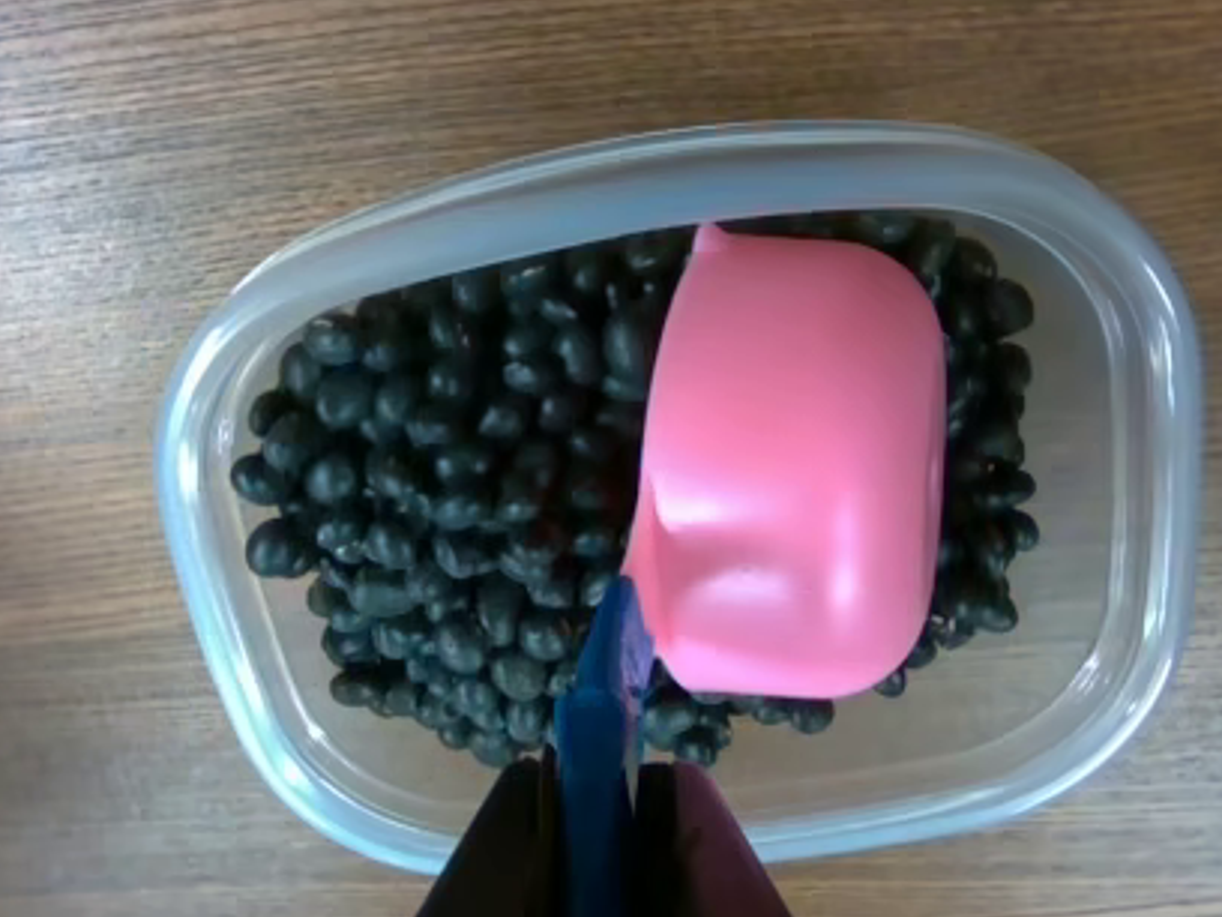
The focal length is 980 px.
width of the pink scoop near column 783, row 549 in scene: 42 mm
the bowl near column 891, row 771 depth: 250 mm
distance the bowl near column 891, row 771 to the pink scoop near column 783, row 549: 150 mm
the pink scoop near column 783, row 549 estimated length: 65 mm
